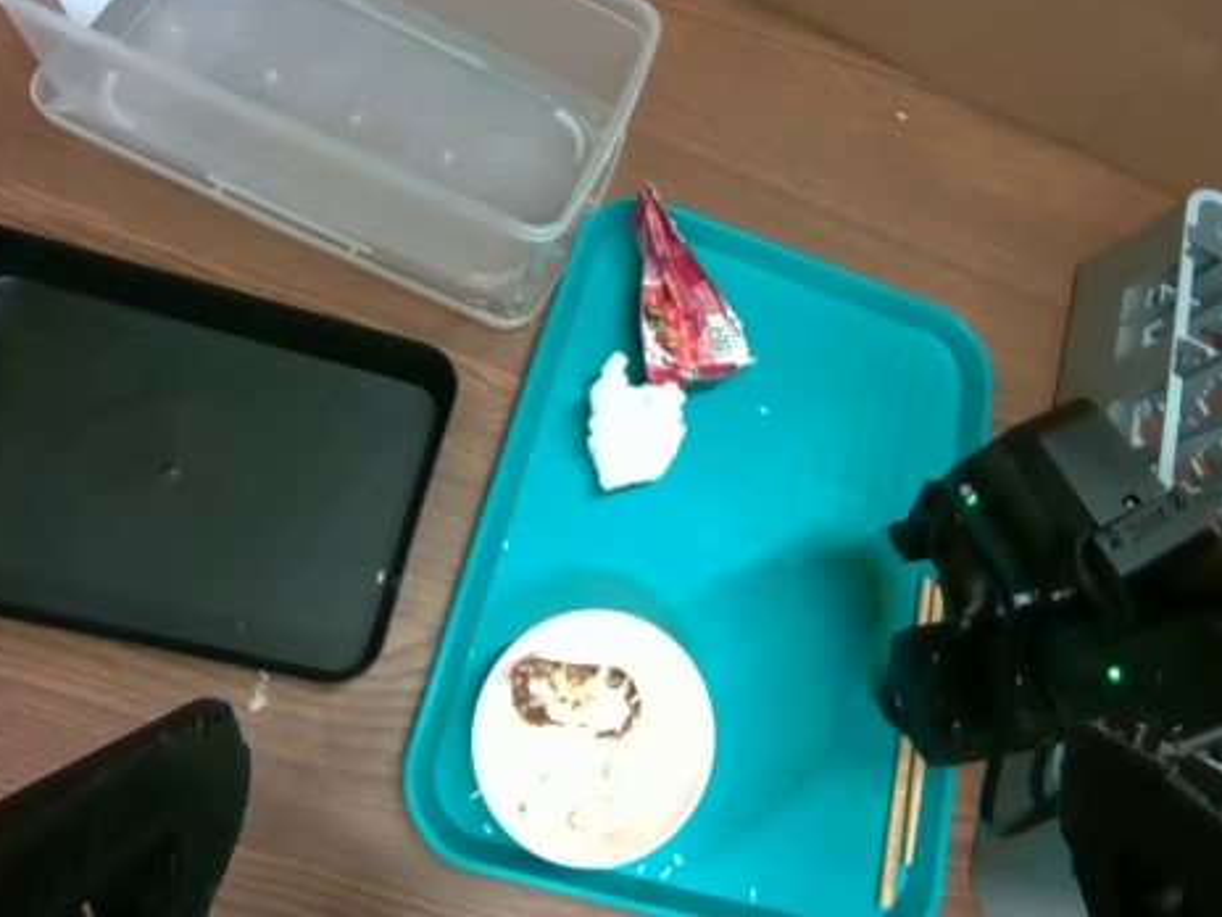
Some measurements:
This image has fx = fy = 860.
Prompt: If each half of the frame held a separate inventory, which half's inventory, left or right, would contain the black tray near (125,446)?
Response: left

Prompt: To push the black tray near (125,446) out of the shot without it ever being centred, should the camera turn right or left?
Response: right

